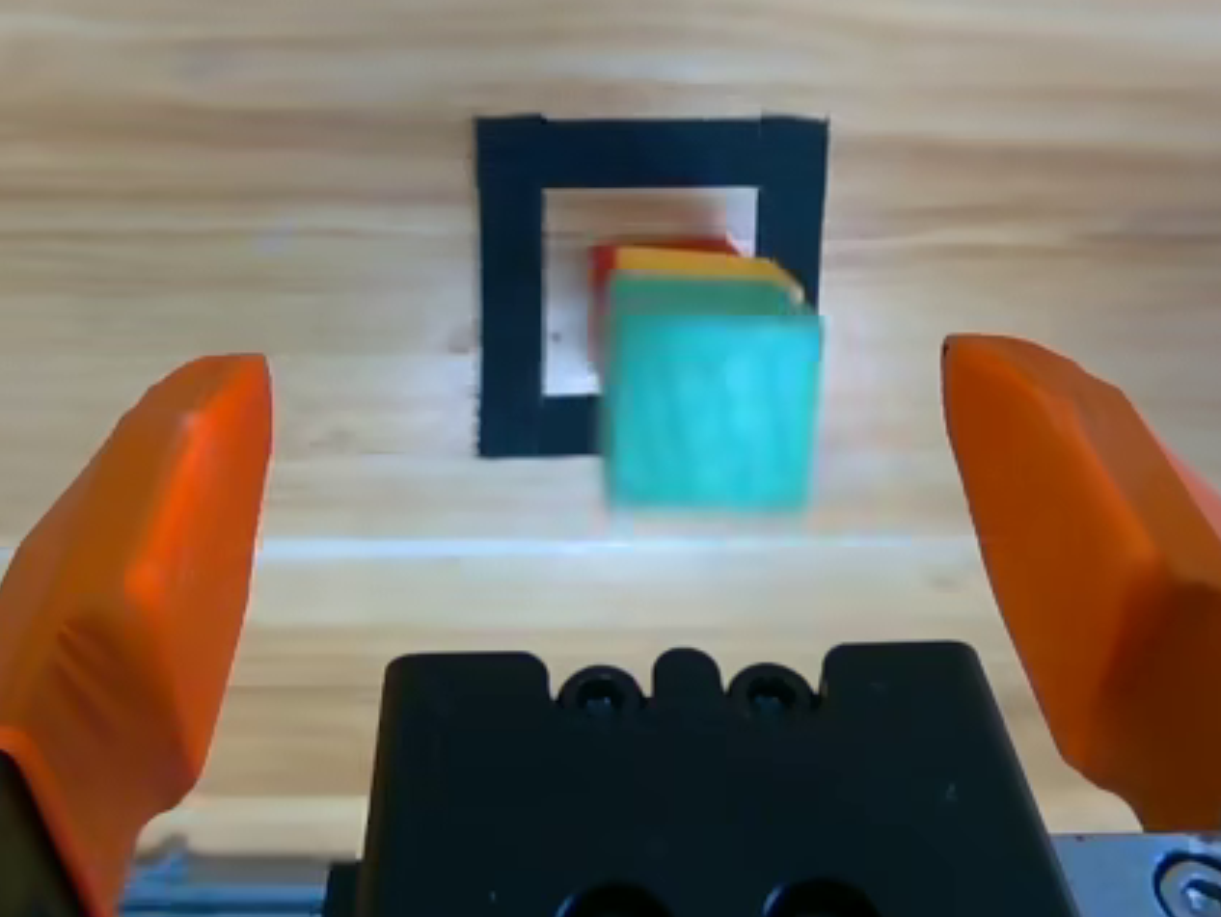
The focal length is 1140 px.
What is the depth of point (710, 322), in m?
0.223
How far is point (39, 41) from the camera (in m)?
0.323
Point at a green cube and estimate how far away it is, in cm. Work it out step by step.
Location: (710, 360)
Opposite edges: (605, 389), (816, 400)
Size in the image = sqrt((816 - 605)^2 + (400 - 389)^2) = 211 px
Actual size: about 4.2 cm
Depth = focal length * actual size / size in the image = 1140 * 4.2 / 211 = 22.7 cm
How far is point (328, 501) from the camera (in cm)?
35.3
